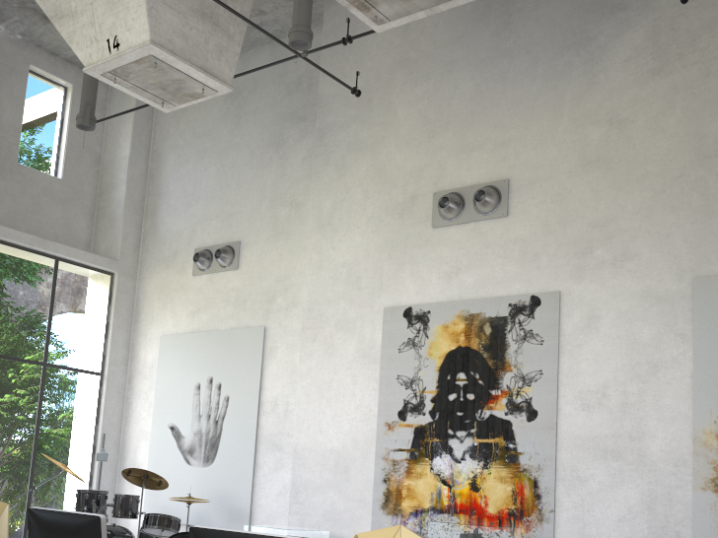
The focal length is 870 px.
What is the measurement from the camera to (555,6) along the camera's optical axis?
10.7 metres

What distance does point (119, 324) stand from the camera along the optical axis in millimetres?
14528

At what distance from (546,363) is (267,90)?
271 inches

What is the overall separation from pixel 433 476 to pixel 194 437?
4.63 meters

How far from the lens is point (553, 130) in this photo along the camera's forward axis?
10.3 metres

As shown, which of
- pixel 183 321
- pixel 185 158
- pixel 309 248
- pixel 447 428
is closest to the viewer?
pixel 447 428

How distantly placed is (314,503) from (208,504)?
2412mm

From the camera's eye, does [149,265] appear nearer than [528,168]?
No

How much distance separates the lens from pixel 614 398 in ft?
29.9

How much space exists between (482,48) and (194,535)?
28.1 feet

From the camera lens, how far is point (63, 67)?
599 inches

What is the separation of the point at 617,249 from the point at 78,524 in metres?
6.78

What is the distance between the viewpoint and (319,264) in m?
12.0

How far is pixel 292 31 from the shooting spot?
27.3 ft

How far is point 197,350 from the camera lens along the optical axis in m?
13.6

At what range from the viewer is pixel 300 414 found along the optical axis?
11527 millimetres

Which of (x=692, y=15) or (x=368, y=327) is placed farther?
(x=368, y=327)

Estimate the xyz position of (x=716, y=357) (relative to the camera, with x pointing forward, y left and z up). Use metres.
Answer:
(8.61, -3.48, -0.87)

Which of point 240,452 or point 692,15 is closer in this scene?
point 692,15

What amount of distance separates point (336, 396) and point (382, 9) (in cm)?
502

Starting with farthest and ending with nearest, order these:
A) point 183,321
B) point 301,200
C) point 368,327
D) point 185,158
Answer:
point 185,158
point 183,321
point 301,200
point 368,327

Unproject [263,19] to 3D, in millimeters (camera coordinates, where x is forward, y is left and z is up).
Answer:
(13684, 1475, 3809)

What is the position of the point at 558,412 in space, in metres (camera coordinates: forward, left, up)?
(9.42, -2.16, -1.56)
